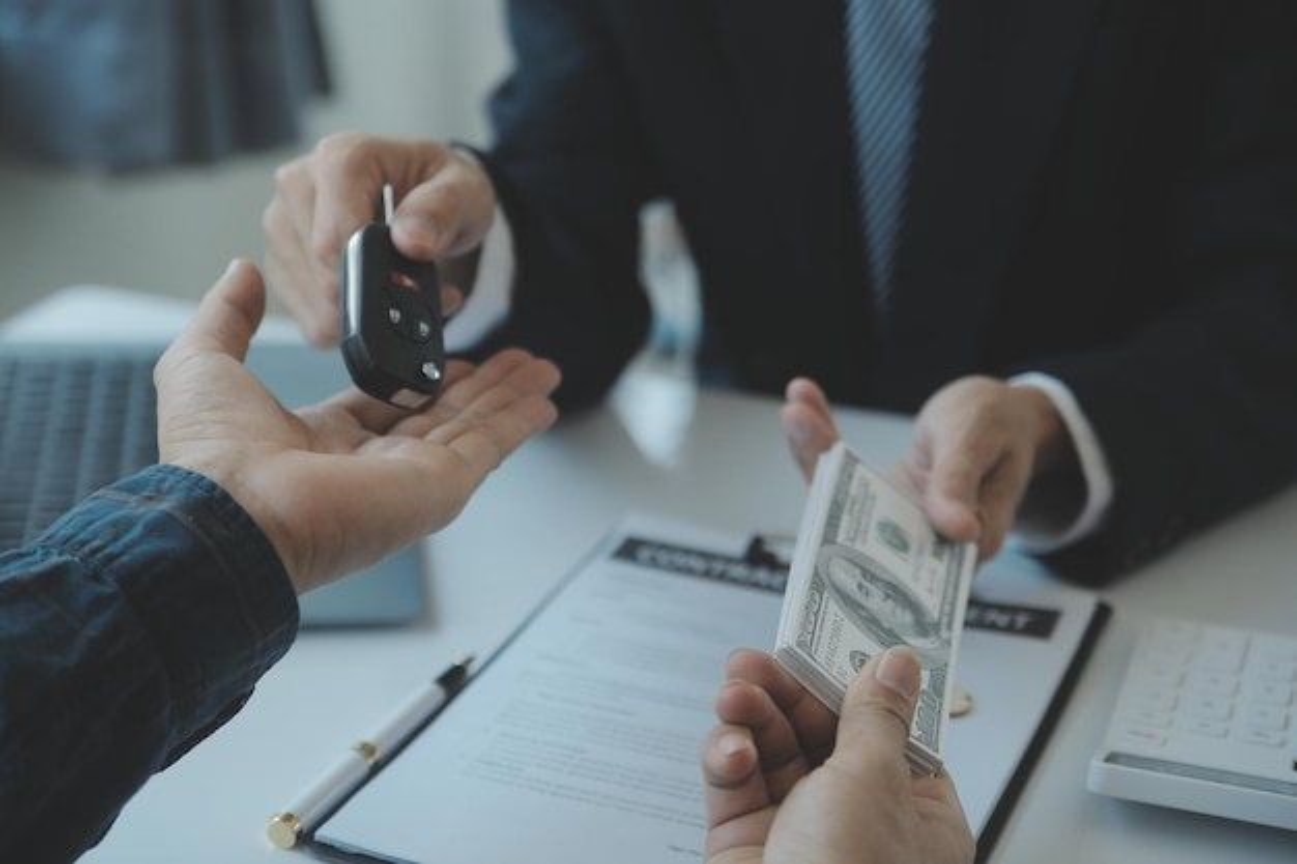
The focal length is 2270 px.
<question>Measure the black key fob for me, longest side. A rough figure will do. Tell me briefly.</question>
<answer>Estimated 9 centimeters.</answer>
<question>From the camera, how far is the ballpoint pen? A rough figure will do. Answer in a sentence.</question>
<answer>The ballpoint pen sits about 91 centimeters away.</answer>
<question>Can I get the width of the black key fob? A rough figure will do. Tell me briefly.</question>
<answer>About 4 centimeters, judging by the image.</answer>
